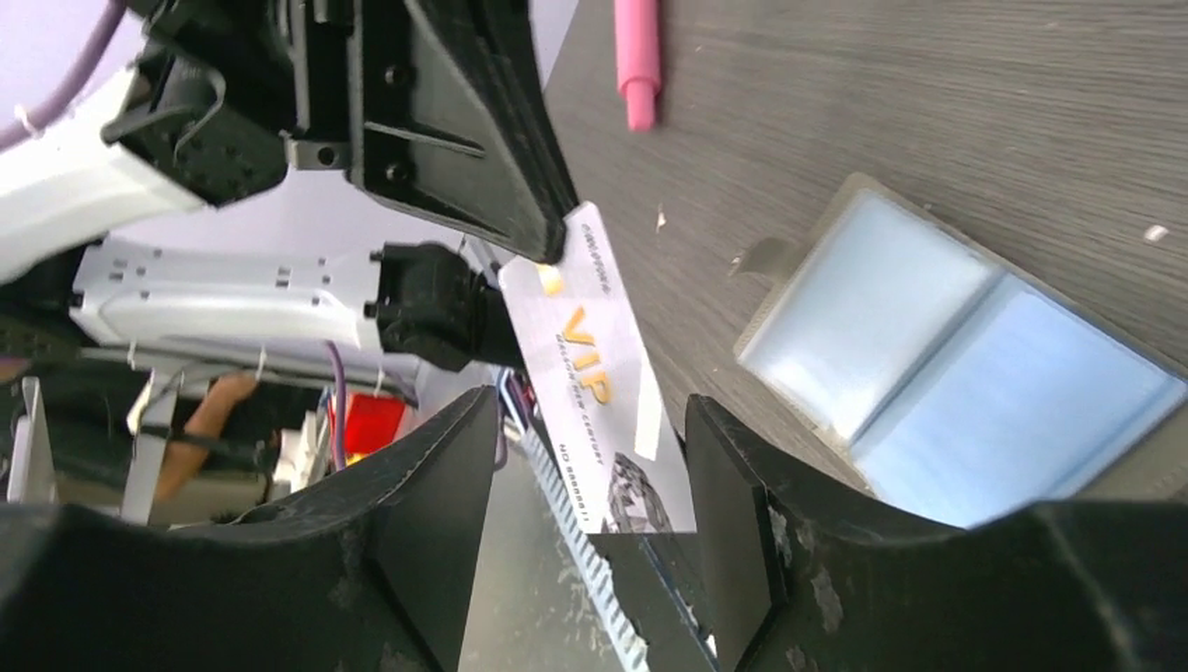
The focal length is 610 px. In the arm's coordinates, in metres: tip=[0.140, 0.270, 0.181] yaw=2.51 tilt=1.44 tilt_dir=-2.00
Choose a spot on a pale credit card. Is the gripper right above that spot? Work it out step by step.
Pale credit card: at (625, 475)
Going straight down, the gripper lands at: (640, 418)
Offset right in the image ≈ -0.012 m
Offset up in the image ≈ -0.012 m
Image right, in the arm's axes = (cos(yaw), sin(yaw)) = (cos(2.51), sin(2.51)) = (-0.807, 0.590)
Image up, in the arm's axes = (-sin(yaw), cos(yaw)) = (-0.590, -0.807)
Move = offset right * image right + offset up * image up = -0.012 * (-0.807, 0.590) + (-0.012) * (-0.590, -0.807) = (0.017, 0.003) m
Target = tip + move = (0.140, 0.270) + (0.017, 0.003) = (0.157, 0.273) m
Length of the move = sqrt(0.017^2 + 0.003^2) = 0.017 m
Lined up (within 0.02 m)? 0.017 < 0.02, so yes
